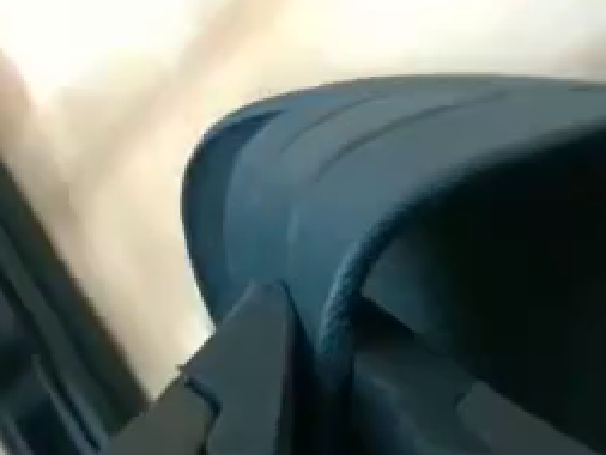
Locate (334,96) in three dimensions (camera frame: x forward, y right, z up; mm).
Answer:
(151, 6, 26)

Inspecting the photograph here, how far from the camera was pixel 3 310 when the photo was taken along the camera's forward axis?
0.798 ft

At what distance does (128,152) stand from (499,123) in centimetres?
14.9

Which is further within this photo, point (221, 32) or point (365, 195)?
point (221, 32)

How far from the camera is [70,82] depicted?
233 mm

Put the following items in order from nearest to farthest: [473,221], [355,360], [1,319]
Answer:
1. [355,360]
2. [473,221]
3. [1,319]

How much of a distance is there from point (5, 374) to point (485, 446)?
22.8 cm

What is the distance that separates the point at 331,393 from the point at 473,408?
0.019 meters

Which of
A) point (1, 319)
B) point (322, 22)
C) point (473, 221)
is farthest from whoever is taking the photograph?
point (1, 319)

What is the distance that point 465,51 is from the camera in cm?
16.2

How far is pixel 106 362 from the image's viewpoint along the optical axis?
10.26 inches

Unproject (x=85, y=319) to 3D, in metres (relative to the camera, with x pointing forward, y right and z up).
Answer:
(0.263, -0.075, -0.032)

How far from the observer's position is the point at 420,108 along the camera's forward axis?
0.120 metres

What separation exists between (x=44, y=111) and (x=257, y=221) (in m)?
0.145

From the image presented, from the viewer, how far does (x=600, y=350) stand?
0.143 m

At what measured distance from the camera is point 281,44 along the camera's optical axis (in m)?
0.186

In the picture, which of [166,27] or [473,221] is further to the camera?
[166,27]

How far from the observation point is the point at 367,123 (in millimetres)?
123

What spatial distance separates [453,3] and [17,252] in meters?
0.169

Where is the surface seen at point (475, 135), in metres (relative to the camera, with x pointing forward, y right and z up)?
(0.100, 0.021, 0.012)

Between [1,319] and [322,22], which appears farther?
[1,319]

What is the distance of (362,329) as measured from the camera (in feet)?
0.292

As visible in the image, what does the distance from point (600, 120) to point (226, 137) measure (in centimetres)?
9.5
